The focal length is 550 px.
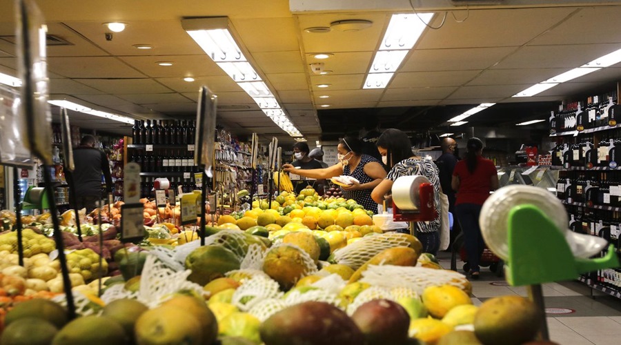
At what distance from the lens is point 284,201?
604 centimetres

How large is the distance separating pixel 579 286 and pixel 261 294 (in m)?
6.47

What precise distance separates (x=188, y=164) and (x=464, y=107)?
5.79 metres

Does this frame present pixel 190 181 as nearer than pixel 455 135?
Yes

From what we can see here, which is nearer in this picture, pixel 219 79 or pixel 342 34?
pixel 342 34

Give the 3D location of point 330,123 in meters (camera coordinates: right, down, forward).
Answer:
(0.52, -1.30, 14.49)

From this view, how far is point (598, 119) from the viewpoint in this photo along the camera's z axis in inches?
272

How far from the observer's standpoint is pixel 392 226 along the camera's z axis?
3.34 meters

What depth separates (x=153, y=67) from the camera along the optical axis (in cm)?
619

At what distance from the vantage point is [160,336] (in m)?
0.87

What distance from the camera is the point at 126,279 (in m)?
1.60

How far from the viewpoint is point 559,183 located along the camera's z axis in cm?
788

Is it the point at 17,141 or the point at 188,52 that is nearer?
the point at 17,141

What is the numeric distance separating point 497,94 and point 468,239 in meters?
2.79

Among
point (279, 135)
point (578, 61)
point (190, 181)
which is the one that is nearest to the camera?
point (578, 61)

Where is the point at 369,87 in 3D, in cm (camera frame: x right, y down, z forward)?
(83, -120, 777)

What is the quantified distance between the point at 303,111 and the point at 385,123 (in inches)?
182

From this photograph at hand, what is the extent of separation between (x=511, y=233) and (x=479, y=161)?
5.74 metres

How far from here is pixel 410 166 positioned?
12.0 feet

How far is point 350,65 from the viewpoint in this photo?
6.12 metres

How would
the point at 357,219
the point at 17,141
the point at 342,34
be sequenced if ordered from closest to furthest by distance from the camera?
1. the point at 17,141
2. the point at 357,219
3. the point at 342,34

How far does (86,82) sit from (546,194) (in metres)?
7.02

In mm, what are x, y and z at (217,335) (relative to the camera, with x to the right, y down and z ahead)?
(-172, 299, 1010)
